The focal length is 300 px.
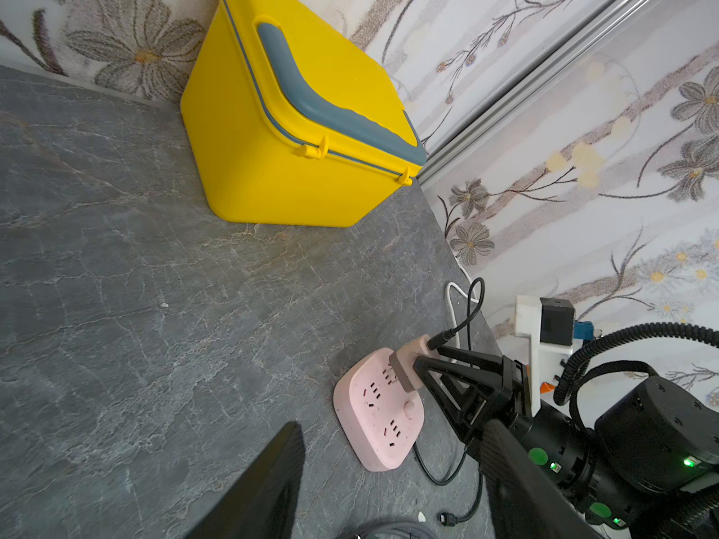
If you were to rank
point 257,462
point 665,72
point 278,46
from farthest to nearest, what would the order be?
point 665,72
point 278,46
point 257,462

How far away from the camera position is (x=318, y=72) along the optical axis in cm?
25.6

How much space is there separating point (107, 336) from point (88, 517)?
9.6 cm

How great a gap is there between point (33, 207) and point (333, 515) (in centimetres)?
31.3

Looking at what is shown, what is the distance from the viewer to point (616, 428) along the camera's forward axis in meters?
0.214

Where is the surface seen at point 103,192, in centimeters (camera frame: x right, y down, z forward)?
(-19.9, -5.7, 25.9)

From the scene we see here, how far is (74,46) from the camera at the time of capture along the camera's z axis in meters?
0.288

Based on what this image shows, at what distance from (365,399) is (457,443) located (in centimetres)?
21.1

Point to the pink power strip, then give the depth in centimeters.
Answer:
(375, 419), 30.4 centimeters

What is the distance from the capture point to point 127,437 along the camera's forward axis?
0.677 ft

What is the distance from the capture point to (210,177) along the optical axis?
306mm

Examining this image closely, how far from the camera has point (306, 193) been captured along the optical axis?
1.031ft

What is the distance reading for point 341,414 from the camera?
30.1 cm

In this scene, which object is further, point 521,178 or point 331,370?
point 521,178

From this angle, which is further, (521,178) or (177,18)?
(521,178)

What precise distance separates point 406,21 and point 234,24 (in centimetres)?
26.7

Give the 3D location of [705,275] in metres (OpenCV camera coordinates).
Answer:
(0.649, 0.010, 0.499)

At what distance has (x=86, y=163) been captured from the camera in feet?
0.855
